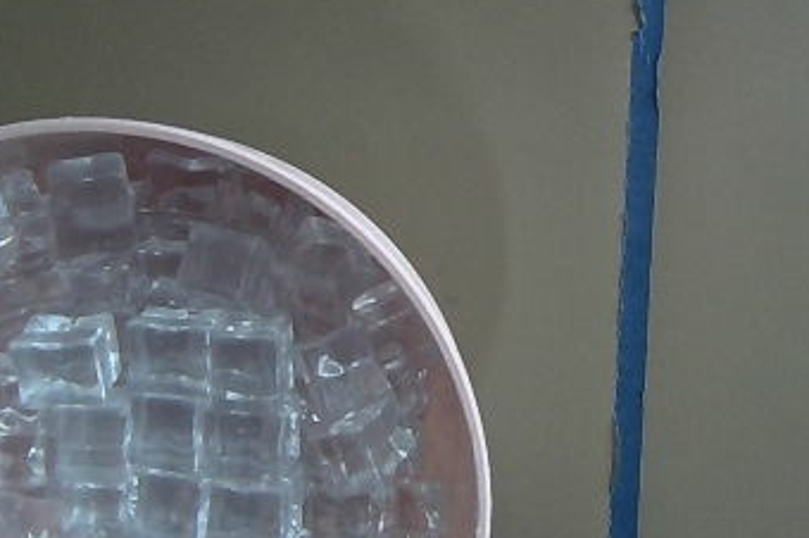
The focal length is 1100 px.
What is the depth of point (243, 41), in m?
0.368
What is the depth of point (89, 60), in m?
0.370
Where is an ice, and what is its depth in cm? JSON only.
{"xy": [91, 194], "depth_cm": 31.7}
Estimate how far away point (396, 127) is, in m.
0.372
